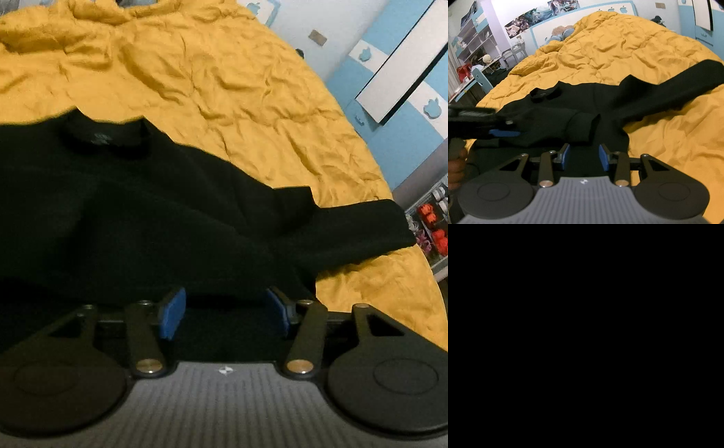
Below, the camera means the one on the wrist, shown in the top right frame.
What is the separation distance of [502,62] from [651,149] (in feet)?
7.011

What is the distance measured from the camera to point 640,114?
238mm

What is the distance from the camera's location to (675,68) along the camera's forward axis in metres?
0.312

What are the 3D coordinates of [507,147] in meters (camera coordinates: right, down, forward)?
(-0.206, 0.084, 0.297)

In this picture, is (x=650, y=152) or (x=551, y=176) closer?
(x=551, y=176)

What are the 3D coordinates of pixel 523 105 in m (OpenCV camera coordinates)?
(-0.239, -0.039, 0.464)

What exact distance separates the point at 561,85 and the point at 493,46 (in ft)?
6.956

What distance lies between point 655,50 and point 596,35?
1.312 ft

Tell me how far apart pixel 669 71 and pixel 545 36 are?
188.0 centimetres

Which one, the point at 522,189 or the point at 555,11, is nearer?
the point at 522,189

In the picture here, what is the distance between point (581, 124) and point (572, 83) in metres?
0.276

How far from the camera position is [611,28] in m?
0.634

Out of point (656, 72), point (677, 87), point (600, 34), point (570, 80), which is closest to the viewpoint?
point (677, 87)

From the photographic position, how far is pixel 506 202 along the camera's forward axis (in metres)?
0.038

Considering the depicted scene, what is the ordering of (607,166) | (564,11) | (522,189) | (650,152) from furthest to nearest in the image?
1. (564,11)
2. (650,152)
3. (607,166)
4. (522,189)

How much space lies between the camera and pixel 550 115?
30.5 centimetres

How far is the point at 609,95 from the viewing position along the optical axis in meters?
0.339

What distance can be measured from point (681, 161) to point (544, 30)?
2.099 meters

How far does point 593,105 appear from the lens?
13.05 inches

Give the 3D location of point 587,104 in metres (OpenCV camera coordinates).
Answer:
(0.008, -0.031, 0.345)

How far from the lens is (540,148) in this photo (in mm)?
267

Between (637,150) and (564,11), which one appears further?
(564,11)

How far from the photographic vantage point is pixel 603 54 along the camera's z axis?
0.565 meters
